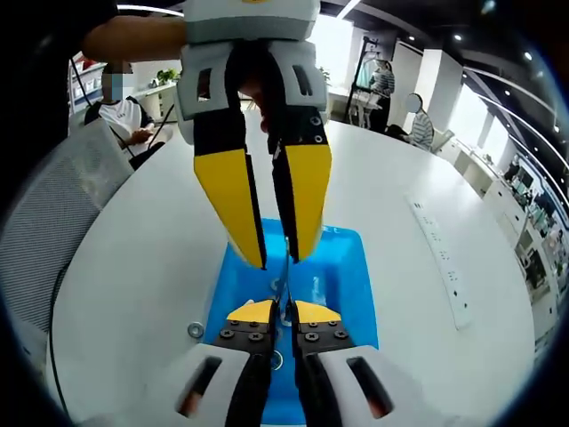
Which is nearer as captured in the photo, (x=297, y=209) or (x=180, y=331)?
(x=297, y=209)

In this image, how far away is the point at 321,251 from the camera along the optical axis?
0.193 metres

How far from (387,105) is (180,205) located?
2504 millimetres

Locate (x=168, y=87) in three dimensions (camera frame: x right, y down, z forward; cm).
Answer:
(-185.8, -205.7, 201.0)

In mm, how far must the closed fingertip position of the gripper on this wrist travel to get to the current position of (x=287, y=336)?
49

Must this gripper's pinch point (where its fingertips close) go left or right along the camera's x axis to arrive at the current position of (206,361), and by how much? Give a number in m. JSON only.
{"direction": "left", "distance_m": 0.032}

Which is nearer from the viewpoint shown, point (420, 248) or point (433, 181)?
point (420, 248)

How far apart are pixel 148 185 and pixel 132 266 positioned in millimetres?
166

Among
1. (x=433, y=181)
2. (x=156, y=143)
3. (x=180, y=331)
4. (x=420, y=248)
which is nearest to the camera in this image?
(x=180, y=331)

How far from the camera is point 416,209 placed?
31.3 cm

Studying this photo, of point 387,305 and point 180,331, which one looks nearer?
point 180,331

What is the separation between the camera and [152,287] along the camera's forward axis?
15.4cm

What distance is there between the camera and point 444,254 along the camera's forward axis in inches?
9.27

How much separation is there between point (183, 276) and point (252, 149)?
300 mm

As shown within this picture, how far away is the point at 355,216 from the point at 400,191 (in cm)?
17.3

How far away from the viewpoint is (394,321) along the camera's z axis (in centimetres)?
16.0

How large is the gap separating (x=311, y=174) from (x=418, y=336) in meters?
0.223

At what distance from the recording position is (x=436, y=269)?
0.215 m

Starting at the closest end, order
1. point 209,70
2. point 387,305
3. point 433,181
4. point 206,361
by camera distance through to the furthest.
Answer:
point 206,361, point 209,70, point 387,305, point 433,181

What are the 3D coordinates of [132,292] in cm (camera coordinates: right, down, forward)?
(-16.7, 8.2, 14.3)

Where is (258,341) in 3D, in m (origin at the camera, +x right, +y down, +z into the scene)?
(-0.011, 0.052, 0.066)

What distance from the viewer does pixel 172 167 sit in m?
0.311

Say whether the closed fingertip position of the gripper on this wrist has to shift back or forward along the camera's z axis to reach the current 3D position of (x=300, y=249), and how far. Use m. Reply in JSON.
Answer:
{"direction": "back", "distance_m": 0.050}

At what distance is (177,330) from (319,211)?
0.549 feet

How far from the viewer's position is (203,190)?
0.891 feet

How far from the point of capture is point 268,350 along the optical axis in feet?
0.197

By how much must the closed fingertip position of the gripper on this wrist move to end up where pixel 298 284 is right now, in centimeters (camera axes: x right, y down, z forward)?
(0.9, 0.7, 5.9)
